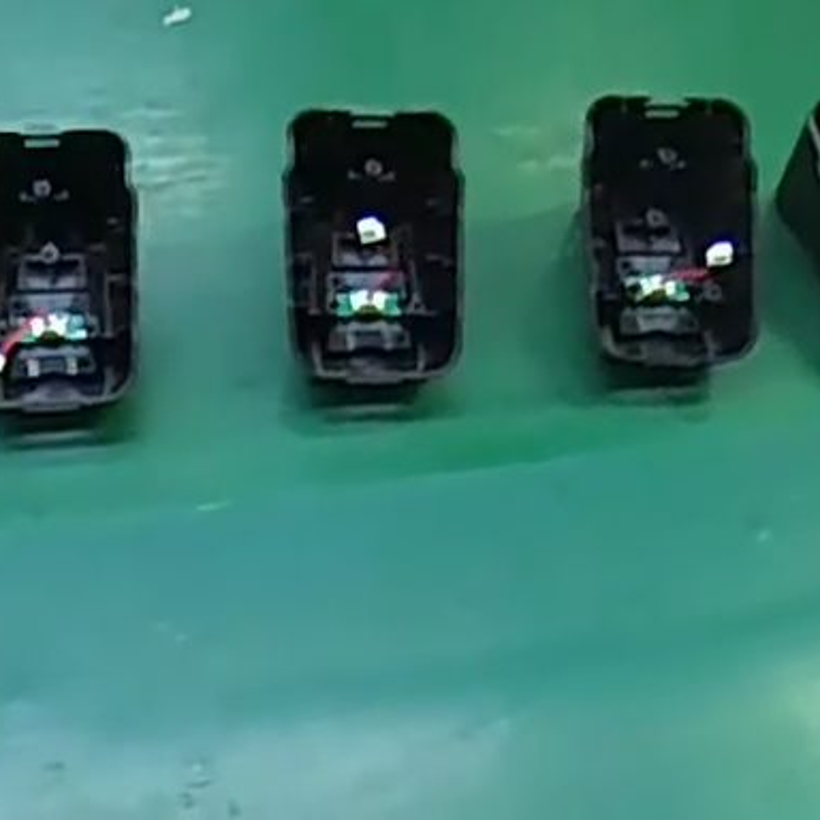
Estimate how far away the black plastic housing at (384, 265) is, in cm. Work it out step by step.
Endpoints: (371, 113), (371, 388)
Real size ≈ 7.0 cm
Apparent size = 388 - 113 = 275 px
Focal length ≈ 1420 px
Depth = focal length · real size / apparent size = 1420 · 7.0 / 275 = 36.1 cm
